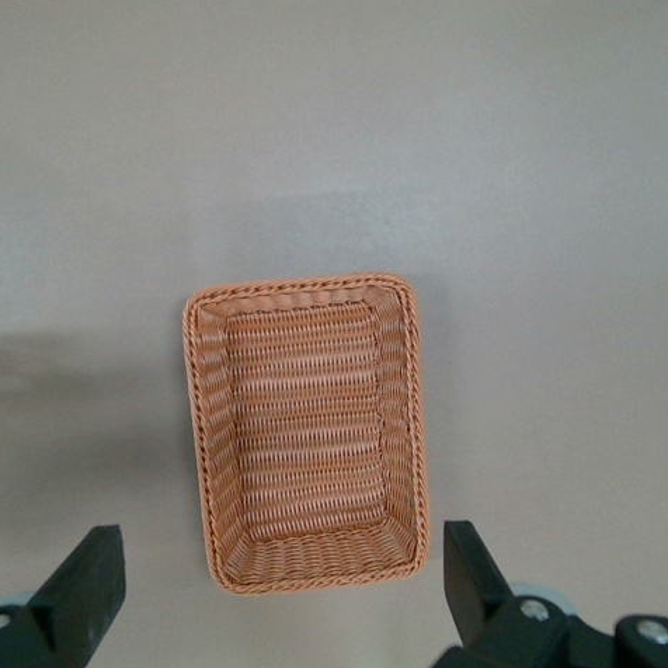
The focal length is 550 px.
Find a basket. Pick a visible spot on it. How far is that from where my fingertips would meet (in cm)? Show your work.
Where the fingertips would meet: pixel (284, 532), depth ~ 16.4 cm
Basket: pixel (303, 368), depth ~ 62.6 cm
Ahead = object depth - fingertip depth = 62.6 - 16.4 = 46.2 cm
Right of the fingertips ~ -0.8 cm
Down from the fingertips ~ -2.1 cm
Total distance = sqrt(ahead**2 + right**2 + down**2) = sqrt(46.2**2 + (-0.8)**2 + (-2.1)**2) = 46.3 cm
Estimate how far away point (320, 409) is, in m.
0.633
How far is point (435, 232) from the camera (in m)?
0.618
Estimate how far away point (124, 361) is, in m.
0.622
